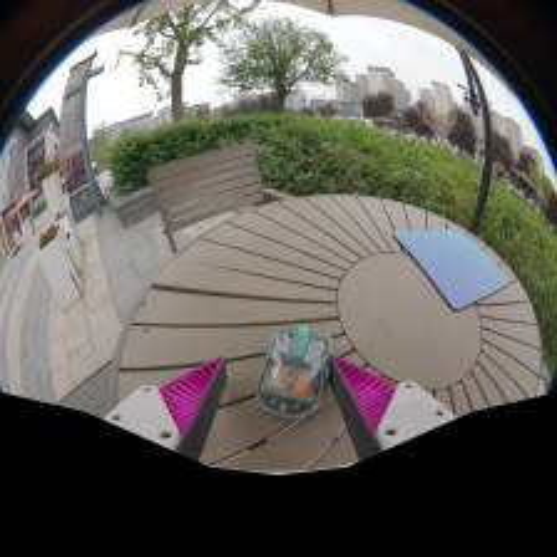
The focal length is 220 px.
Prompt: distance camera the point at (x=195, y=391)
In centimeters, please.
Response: 10.4 centimeters, roughly.

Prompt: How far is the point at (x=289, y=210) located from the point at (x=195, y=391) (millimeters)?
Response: Just about 442 millimeters.

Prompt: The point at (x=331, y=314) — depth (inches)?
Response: 9.9 inches, roughly.

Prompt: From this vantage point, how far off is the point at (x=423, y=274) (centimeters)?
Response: The depth is 29.7 centimeters.

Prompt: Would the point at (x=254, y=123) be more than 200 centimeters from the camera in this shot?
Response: Yes

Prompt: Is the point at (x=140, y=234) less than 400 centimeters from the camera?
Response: Yes

